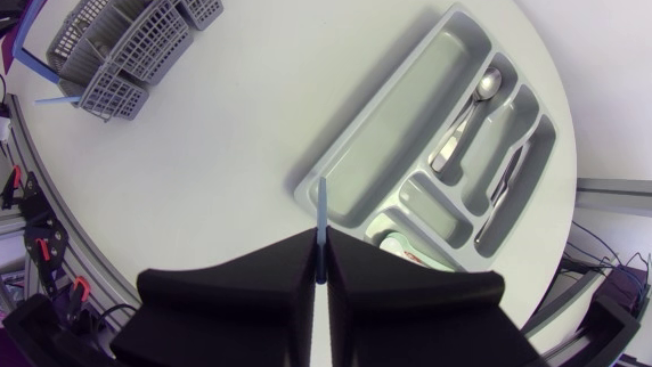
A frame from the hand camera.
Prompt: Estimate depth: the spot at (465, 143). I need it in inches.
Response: Approximately 12.9 in.

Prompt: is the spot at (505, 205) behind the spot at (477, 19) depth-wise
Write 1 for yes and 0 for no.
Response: 1

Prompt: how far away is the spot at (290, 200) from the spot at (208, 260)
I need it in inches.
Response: Best guess: 5.5 in.

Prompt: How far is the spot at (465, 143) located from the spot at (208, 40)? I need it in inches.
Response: ~15.3 in

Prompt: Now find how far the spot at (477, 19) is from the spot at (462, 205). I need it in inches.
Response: 10.6 in or so.

